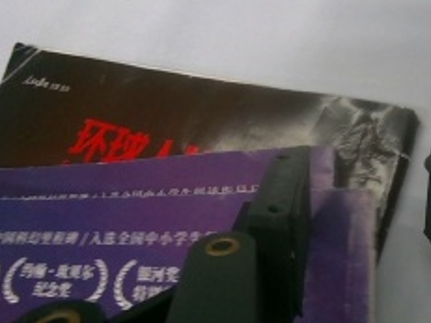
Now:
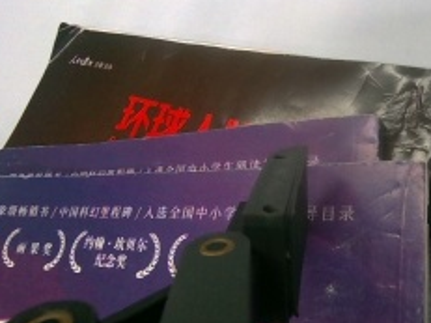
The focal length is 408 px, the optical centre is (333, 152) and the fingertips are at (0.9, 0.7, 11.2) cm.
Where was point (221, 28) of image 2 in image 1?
[182, 56]
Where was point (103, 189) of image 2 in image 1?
[45, 214]
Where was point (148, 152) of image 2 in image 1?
[103, 176]
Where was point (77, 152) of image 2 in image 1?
[26, 175]
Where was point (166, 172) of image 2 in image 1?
[120, 197]
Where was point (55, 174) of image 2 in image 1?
[1, 198]
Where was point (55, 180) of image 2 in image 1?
out of view
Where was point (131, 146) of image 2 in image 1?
[85, 170]
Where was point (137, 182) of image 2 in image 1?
[84, 206]
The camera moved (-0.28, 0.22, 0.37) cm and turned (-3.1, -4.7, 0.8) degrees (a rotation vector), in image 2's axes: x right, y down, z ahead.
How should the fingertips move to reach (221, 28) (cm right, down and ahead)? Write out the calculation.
In image 1: (182, 56)
Lens distortion: small
Corrected for the turn = (182, 56) rotated by (3.1, 4.7, -0.8) degrees = (216, 37)
Disparity in y = 37 - 28 = 9 px, too small to triangulate
Depth ≈ 17.7 cm
Right of the camera = (x - centre x) · depth / focal length = (221 - 333) · 17.7 / 408 = -4.9 cm
Down from the camera = (y - centre y) · depth / focal length = (28 - 152) · 17.7 / 408 = -5.4 cm
Offset = (right, down, depth) - fingertips = (-4.9, -5.4, 17.7) - (0.9, 0.7, 11.2) = (-5.8, -6.1, 6.5) cm
Between the fingers? no
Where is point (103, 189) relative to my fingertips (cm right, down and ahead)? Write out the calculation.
In image 1: (45, 214)
Lens distortion: small
Corrected for the turn = (45, 214) rotated by (3.1, 4.7, -0.8) degrees = (95, 193)
Disparity in x = 95 - 103 = -8 px, too small to triangulate
Depth ≈ 14.0 cm
Right of the camera = (x - centre x) · depth / focal length = (103 - 333) · 14.0 / 408 = -7.9 cm
Down from the camera = (y - centre y) · depth / focal length = (189 - 152) · 14.0 / 408 = 1.3 cm
Offset = (right, down, depth) - fingertips = (-7.9, 1.3, 14.0) - (0.9, 0.7, 11.2) = (-8.8, 0.6, 2.8) cm
Between the fingers? no
